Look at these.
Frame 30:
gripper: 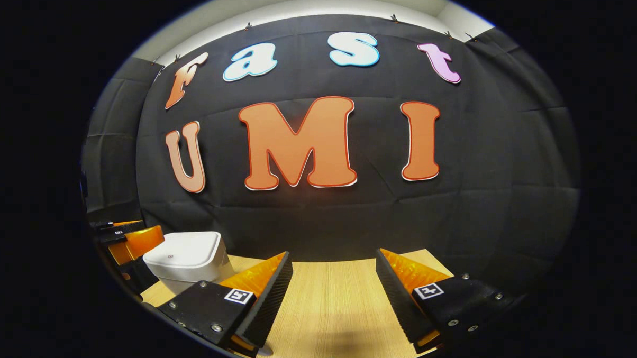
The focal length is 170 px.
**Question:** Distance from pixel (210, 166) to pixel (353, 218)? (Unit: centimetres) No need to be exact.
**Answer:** 57 centimeters

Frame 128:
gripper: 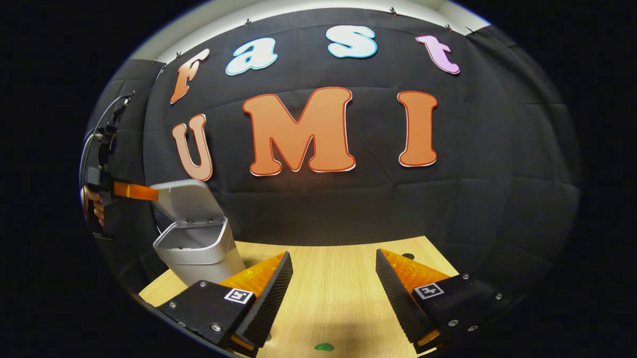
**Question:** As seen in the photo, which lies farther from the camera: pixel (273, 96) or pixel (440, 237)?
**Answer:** Pixel (440, 237)

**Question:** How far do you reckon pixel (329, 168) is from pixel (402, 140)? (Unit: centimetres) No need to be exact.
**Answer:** 29 centimeters

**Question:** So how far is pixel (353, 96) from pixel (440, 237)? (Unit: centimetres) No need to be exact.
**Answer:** 84 centimeters

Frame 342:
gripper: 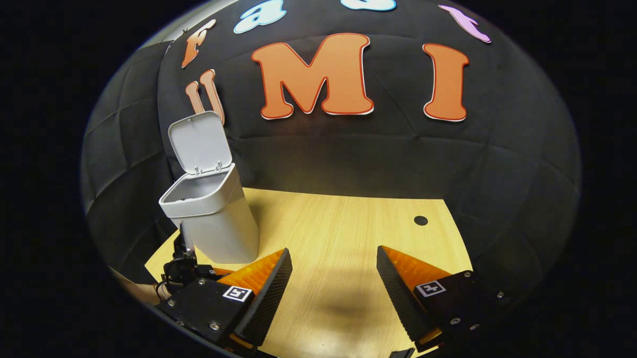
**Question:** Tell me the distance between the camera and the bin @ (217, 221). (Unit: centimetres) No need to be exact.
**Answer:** 37 centimeters

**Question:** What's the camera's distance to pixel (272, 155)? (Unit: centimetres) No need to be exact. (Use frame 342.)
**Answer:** 68 centimeters

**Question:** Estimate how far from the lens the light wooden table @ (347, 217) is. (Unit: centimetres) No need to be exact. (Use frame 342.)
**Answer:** 65 centimeters

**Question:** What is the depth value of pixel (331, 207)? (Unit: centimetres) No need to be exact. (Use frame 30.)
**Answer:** 60 centimeters

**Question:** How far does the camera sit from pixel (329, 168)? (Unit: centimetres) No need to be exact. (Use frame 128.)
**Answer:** 60 centimeters

